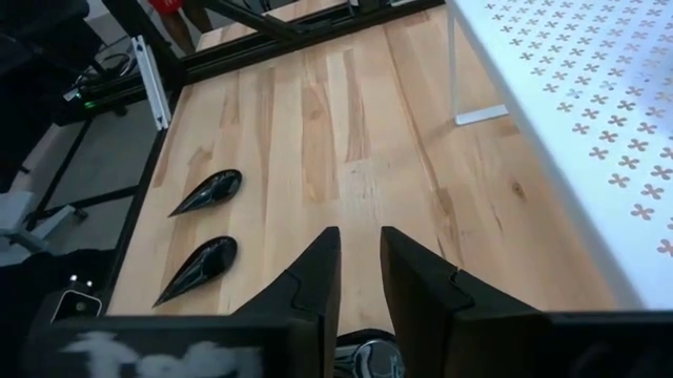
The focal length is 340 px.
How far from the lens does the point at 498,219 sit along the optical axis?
0.307 m

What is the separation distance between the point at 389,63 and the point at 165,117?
0.368 m

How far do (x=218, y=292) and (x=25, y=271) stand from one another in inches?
24.13

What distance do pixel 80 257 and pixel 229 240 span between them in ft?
1.761

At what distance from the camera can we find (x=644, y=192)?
137 millimetres

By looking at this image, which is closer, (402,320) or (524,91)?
(402,320)

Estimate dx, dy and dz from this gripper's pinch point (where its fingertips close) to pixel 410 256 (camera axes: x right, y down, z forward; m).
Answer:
(0.008, -0.001, -0.025)

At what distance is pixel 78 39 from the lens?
2571 millimetres

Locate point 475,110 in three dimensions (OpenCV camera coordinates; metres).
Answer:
(0.160, -0.086, 0.388)

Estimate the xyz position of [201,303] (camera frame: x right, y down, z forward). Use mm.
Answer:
(-135, 119, 346)

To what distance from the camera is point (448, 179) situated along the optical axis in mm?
348

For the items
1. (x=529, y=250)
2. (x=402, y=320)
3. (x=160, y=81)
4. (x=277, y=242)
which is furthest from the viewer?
(x=160, y=81)

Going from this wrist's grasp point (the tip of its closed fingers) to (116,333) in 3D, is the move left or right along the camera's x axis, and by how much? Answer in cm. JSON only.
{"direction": "left", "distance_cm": 3.2}

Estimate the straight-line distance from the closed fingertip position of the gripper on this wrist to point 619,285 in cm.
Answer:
9.6

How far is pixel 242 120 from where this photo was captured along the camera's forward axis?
511 millimetres

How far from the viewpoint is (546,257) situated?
0.908 feet

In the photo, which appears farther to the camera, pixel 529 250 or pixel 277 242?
pixel 277 242

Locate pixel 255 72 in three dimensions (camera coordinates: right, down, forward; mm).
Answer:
(-135, -193, 582)

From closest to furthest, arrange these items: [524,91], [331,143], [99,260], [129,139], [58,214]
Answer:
[524,91], [331,143], [99,260], [58,214], [129,139]

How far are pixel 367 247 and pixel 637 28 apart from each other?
0.245m

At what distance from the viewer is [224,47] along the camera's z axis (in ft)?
2.041

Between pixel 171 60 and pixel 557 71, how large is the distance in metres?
0.588

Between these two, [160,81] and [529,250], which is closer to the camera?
[529,250]

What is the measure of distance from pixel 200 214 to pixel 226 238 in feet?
0.226

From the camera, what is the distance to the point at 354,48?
53.8 centimetres

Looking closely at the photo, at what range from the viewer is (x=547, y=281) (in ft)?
0.874

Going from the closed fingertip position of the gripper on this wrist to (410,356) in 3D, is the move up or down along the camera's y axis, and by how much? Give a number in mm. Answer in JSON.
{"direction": "down", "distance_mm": 23}
